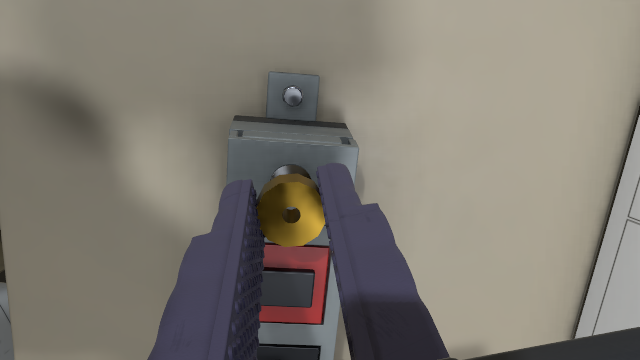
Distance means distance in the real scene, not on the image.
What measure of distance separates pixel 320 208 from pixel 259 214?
0.022m

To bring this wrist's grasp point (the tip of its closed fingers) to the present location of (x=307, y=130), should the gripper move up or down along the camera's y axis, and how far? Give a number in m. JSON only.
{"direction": "up", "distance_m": 0.030}

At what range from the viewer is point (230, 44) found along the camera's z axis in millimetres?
250

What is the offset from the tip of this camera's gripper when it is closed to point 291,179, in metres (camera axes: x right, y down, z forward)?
(0.001, -0.008, -0.011)

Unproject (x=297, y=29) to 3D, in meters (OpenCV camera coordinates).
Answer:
(-0.010, -0.069, 0.250)

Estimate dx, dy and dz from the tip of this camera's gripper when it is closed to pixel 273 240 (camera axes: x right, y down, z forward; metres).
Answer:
(-0.006, 0.014, -0.007)

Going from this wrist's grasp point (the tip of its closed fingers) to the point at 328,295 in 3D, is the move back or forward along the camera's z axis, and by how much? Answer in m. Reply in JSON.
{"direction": "forward", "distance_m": 0.041}

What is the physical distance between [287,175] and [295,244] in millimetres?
26

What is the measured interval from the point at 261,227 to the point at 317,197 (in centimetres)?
2.3

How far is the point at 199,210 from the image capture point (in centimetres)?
27.6

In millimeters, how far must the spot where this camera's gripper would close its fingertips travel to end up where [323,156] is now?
29

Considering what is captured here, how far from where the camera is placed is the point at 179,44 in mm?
248

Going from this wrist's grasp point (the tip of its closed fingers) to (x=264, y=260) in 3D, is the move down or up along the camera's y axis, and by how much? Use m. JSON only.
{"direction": "down", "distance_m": 0.027}

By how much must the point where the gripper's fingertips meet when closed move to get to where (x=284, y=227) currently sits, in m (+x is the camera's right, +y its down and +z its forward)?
(-0.002, 0.009, -0.008)

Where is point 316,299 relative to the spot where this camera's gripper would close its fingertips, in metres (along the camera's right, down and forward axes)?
(0.010, 0.046, 0.040)

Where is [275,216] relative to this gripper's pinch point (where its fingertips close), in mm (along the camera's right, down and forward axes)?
(-5, 5, -10)

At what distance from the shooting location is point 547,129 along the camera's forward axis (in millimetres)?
275

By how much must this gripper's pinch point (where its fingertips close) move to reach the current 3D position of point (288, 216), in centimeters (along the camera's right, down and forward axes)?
(-0.1, 0.6, -0.3)

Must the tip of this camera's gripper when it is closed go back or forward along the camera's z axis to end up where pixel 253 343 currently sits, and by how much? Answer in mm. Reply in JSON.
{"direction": "back", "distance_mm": 69}

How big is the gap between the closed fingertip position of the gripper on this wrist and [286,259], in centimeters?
4.2
